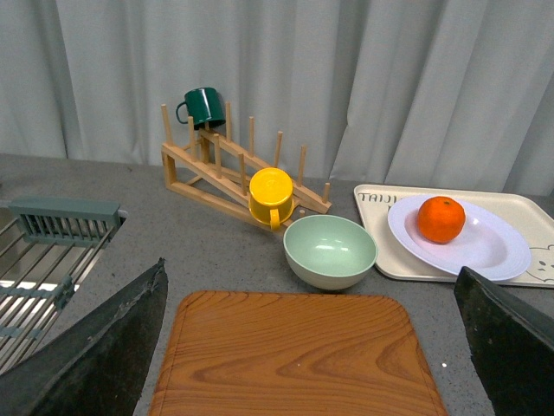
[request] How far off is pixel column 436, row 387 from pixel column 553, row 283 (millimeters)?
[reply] 308 millimeters.
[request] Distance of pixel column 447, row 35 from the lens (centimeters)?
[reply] 60.0 centimeters.
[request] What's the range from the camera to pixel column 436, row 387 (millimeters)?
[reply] 375 millimeters.
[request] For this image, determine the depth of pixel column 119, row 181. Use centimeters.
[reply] 72.9 centimeters.
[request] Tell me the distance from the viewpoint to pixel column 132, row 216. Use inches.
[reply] 24.7 inches.
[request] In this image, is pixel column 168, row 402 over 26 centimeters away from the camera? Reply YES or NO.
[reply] YES.
